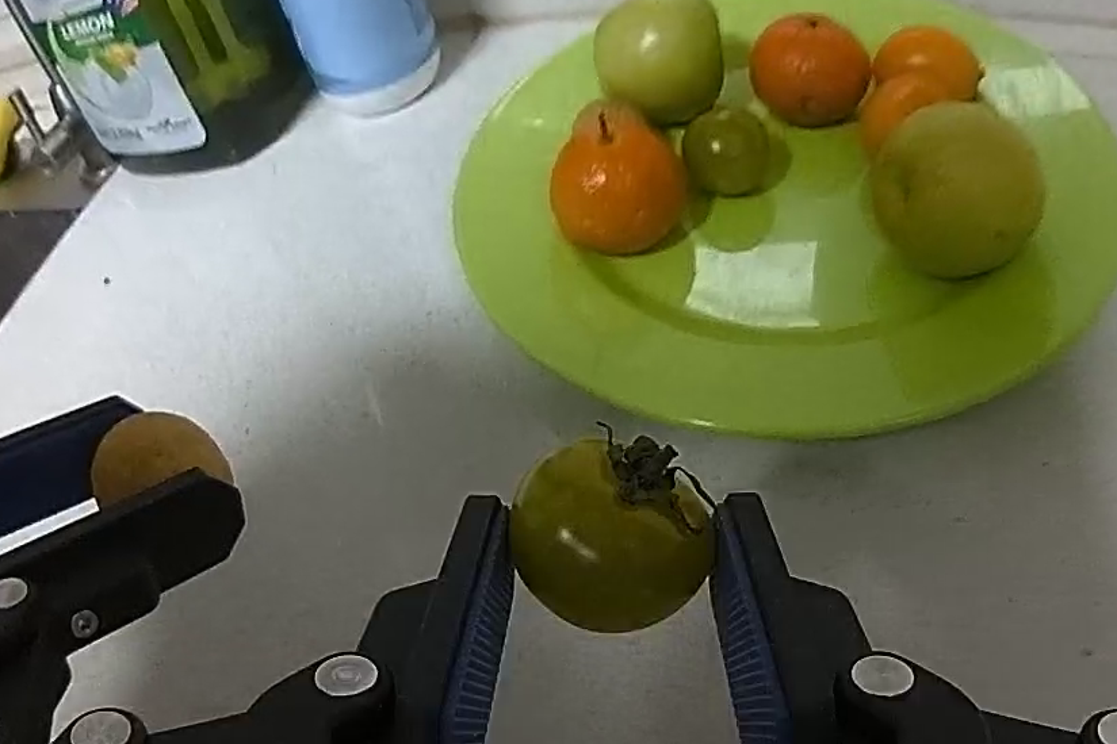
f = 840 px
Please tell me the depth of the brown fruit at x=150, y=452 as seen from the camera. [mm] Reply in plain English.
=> It's roughly 134 mm from the lens.
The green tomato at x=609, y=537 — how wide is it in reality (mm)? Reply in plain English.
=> 29 mm, roughly.
